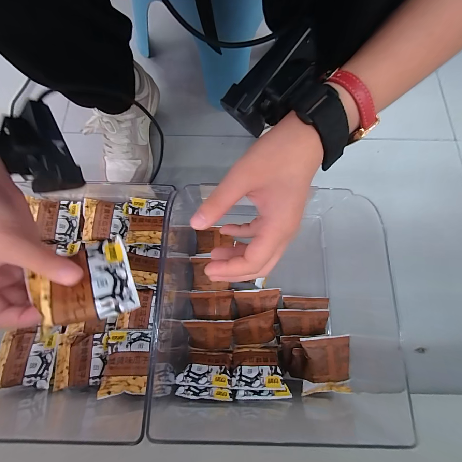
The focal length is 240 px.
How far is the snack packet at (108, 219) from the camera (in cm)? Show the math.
Edges: (83, 219), (128, 219)
True size ≈ 7.1 cm
Apparent size = 128 - 83 = 45 px
Distance from the camera = focal length * true size / apparent size = 240 * 7.1 / 45 = 37.9 cm
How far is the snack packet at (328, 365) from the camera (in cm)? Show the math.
Edges: (322, 336), (322, 392)
True size ≈ 7.3 cm
Apparent size = 392 - 336 = 56 px
Distance from the camera = focal length * true size / apparent size = 240 * 7.3 / 56 = 31.3 cm
